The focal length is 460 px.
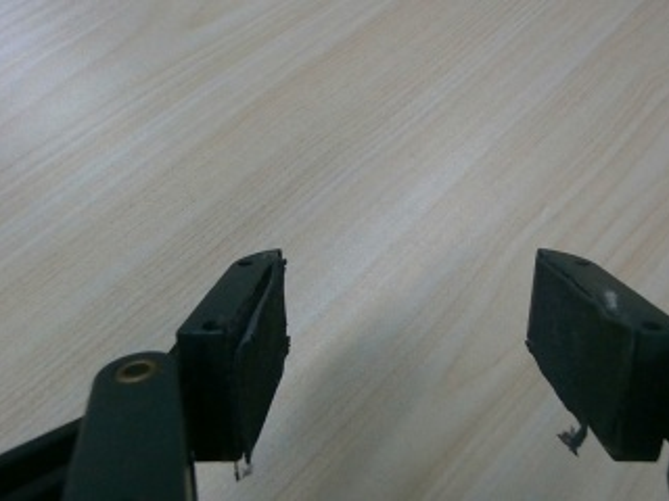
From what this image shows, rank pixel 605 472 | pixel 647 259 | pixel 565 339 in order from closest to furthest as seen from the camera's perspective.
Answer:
pixel 565 339 → pixel 605 472 → pixel 647 259

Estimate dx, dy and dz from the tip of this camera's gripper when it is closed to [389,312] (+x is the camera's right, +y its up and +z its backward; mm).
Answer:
(-1, -12, -31)

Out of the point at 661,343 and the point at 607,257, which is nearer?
the point at 661,343

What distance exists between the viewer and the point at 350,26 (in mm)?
199

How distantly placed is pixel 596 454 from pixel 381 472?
0.061 meters

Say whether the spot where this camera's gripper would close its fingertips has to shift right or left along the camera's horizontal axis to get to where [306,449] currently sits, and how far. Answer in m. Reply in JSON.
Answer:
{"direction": "left", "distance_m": 0.027}

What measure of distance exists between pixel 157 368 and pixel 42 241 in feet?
0.408

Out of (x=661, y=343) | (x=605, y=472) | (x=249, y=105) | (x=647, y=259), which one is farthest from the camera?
(x=249, y=105)

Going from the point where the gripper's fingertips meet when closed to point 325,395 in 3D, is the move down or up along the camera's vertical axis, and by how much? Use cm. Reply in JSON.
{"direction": "down", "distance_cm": 3.5}

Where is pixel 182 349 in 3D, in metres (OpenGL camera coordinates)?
(-0.022, -0.015, -0.069)

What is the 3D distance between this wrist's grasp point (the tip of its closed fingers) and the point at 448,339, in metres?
0.037

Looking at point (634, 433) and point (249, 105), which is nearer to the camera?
point (634, 433)

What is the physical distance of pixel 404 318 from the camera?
0.142 metres

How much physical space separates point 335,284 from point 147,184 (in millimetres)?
80

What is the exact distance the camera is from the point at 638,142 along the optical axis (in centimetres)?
16.2

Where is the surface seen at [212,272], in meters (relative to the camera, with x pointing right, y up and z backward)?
(-0.040, -0.007, -0.154)

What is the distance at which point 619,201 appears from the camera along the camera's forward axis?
0.501ft

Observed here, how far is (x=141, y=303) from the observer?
0.151m

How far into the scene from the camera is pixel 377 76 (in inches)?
7.29

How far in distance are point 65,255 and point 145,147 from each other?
48mm

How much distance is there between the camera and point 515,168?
0.162 meters

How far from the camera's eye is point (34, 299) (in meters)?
0.155

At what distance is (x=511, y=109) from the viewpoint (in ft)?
0.568

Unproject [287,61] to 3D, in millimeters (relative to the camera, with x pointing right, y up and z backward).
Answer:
(-19, 79, -192)

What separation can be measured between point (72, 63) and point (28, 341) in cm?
12.0

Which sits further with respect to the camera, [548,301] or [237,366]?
[548,301]

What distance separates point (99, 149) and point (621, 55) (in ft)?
0.704
